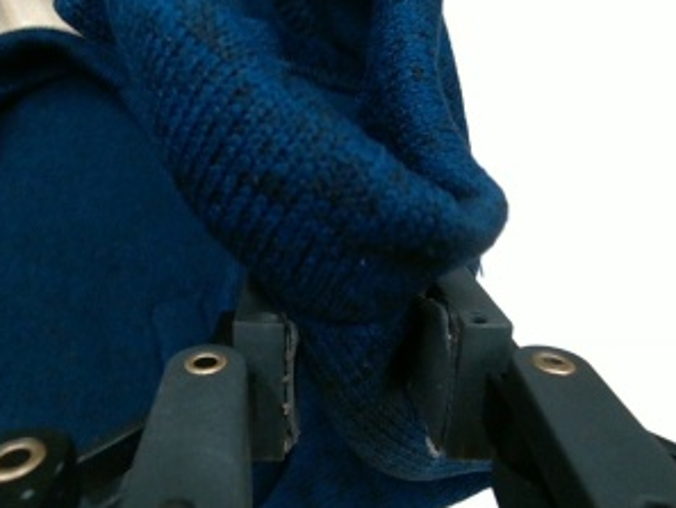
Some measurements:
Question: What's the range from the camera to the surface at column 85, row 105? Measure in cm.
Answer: 21.2 cm

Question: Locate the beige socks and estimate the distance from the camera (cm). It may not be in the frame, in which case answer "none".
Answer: none

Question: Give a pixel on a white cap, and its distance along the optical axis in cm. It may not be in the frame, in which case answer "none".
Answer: none

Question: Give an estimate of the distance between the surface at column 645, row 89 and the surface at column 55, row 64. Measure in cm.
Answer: 31.6 cm

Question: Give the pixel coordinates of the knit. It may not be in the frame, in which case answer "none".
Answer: column 328, row 187

